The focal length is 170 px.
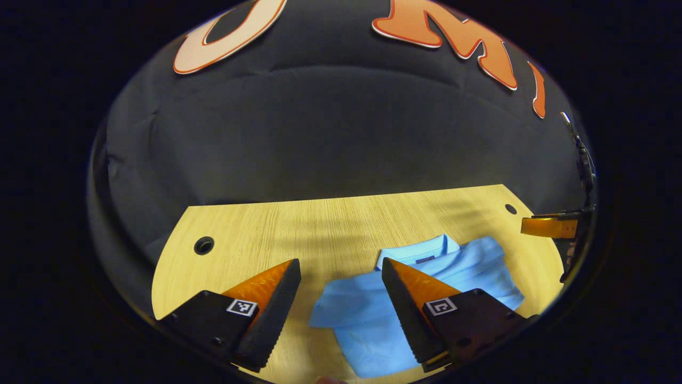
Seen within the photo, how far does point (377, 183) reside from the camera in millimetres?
347

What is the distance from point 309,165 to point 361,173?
100mm

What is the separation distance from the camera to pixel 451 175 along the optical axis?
34.7 centimetres

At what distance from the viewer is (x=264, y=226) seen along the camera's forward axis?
31.2 cm

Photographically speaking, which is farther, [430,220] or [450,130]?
[430,220]

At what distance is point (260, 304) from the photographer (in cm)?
6.9

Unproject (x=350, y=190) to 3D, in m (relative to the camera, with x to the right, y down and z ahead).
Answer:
(0.022, -0.011, 0.356)

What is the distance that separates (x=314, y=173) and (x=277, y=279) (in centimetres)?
24.1

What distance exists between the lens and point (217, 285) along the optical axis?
19.1cm

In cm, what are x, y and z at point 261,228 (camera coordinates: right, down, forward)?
(-15.8, 7.4, 30.8)

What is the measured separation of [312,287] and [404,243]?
0.590ft

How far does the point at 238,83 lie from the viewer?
0.567 ft

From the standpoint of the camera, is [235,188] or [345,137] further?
[235,188]

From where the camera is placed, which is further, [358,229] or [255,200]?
[255,200]

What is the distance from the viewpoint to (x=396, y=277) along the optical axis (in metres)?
0.11

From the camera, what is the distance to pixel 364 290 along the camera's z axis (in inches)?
8.14

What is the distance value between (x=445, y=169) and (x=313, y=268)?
35.5 cm

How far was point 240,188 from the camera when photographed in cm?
32.1

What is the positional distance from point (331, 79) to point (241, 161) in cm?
22.5

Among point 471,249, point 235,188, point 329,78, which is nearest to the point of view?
point 329,78

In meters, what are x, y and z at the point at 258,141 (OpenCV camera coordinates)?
(-0.138, -0.104, 0.251)

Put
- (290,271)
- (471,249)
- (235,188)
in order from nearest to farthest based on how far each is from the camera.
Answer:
1. (290,271)
2. (471,249)
3. (235,188)

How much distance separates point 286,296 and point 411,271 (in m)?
0.09
